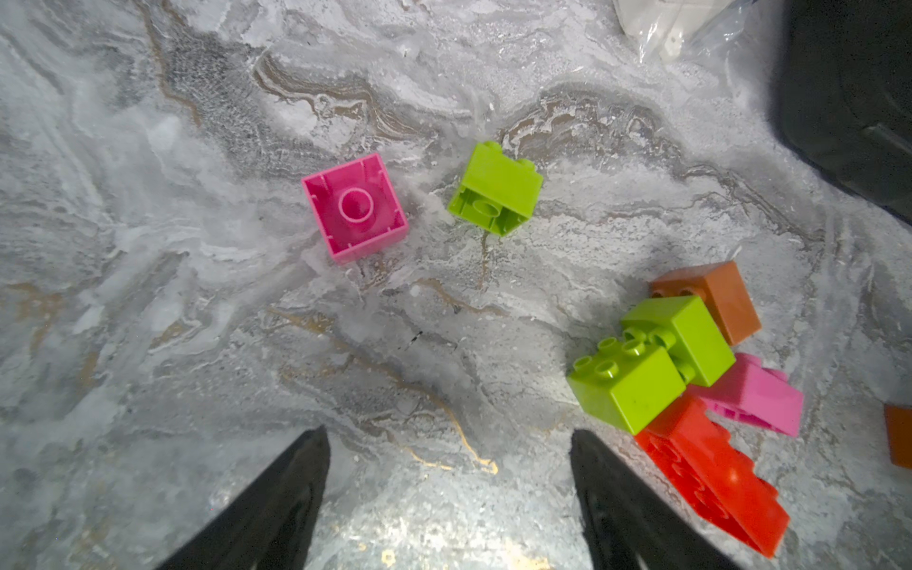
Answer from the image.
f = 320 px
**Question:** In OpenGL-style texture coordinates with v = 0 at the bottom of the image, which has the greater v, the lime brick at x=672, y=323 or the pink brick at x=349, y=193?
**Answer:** the pink brick

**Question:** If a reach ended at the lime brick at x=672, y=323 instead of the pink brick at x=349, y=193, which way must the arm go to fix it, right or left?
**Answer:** left

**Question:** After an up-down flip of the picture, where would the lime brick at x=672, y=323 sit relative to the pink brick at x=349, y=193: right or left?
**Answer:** right

